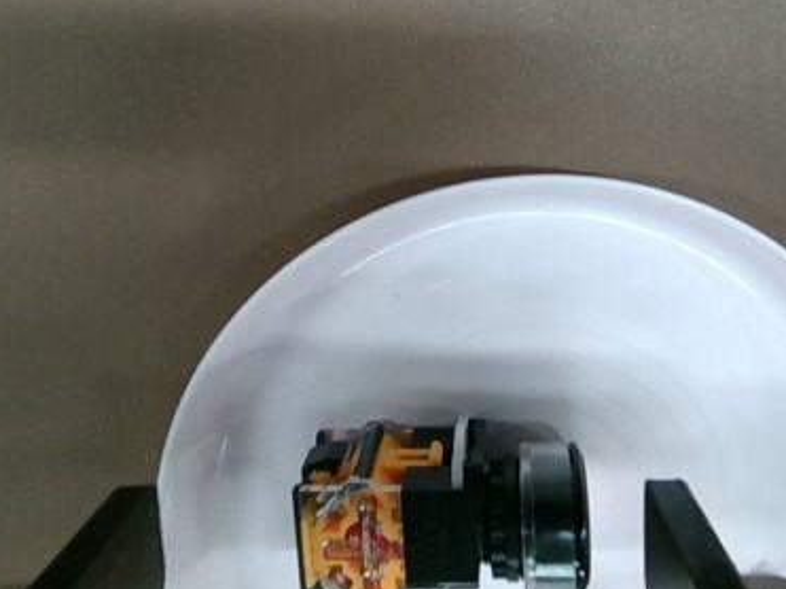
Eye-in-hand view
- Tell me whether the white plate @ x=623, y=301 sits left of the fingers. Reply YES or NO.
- NO
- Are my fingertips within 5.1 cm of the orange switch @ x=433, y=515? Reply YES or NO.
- YES
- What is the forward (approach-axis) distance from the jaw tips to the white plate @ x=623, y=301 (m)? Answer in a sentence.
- Counting only the direction the gripper points, the white plate @ x=623, y=301 is ahead of the jaw tips by 0.038 m.
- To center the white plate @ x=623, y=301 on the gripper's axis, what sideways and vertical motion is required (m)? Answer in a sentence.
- To line the gripper up with the white plate @ x=623, y=301 in its own frame, it should move 0.052 m to the right and 0.030 m up.
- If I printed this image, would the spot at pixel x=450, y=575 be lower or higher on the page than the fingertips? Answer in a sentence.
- The spot at pixel x=450, y=575 is lower in the image.
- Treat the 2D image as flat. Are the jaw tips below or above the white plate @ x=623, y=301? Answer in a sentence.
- In the 2D image, the jaw tips are below the white plate @ x=623, y=301.
